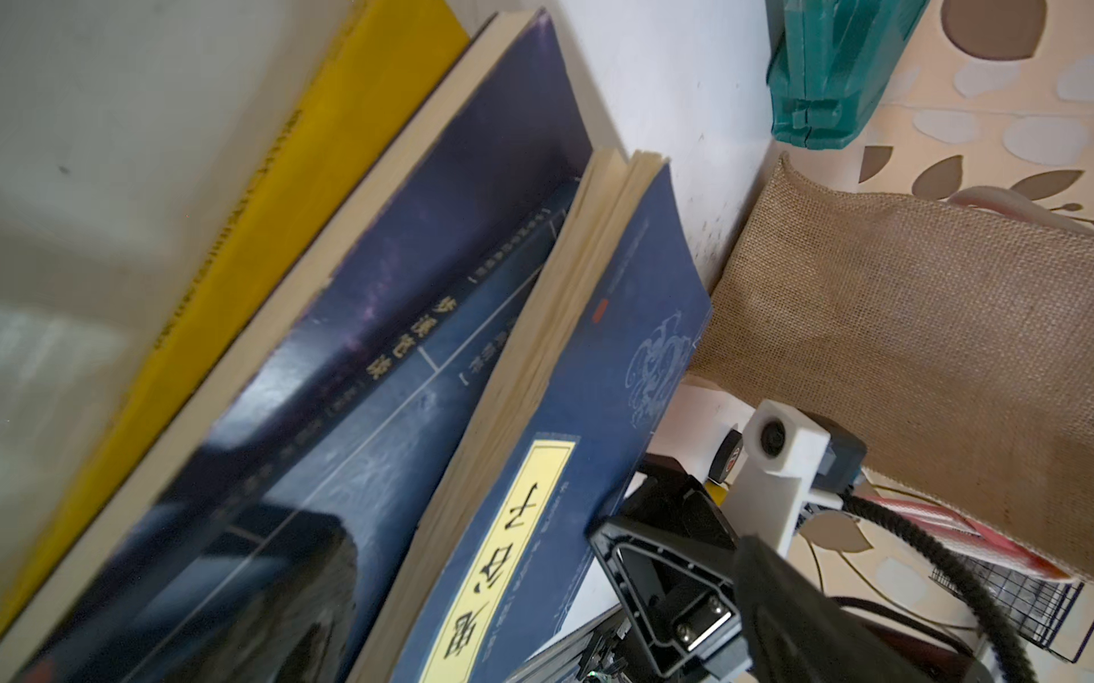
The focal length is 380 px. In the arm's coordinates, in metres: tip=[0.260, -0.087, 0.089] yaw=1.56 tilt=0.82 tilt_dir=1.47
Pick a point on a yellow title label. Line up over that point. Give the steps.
Yellow title label: at (457, 644)
Where the gripper would land: (491, 504)
Gap right in the image ≈ -0.017 m
Gap up in the image ≈ -0.049 m
Image right, in the arm's axes = (cos(yaw), sin(yaw)) = (cos(1.56), sin(1.56)) = (0.011, 1.000)
Image up, in the arm's axes = (-sin(yaw), cos(yaw)) = (-1.000, 0.011)
Move = gap right · image right + gap up · image up = -0.017 · (0.011, 1.000) + (-0.049) · (-1.000, 0.011) = (0.049, -0.018) m
Goal = tip + move = (0.260, -0.087) + (0.049, -0.018) = (0.309, -0.105) m
Length of the move = √(0.049² + (-0.018)²) = 0.052 m
Lined up to begin with (within 0.02 m)? 0.052 ≥ 0.02, so no
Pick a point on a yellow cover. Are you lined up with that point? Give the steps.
Yellow cover: at (400, 41)
Where the gripper would land: (491, 504)
Gap right in the image ≈ 0.015 m (measured parallel to the ground, though from here the point appears left of the landing spot)
Gap up in the image ≈ 0.103 m
Image right, in the arm's axes = (cos(yaw), sin(yaw)) = (cos(1.56), sin(1.56)) = (0.011, 1.000)
Image up, in the arm's axes = (-sin(yaw), cos(yaw)) = (-1.000, 0.011)
Move = gap right · image right + gap up · image up = 0.015 · (0.011, 1.000) + 0.103 · (-1.000, 0.011) = (-0.103, 0.016) m
Goal = tip + move = (0.260, -0.087) + (-0.103, 0.016) = (0.157, -0.071) m
Length of the move = √((-0.103)² + 0.016²) = 0.104 m
Lined up (within 0.02 m)? 0.104 ≥ 0.02, so no
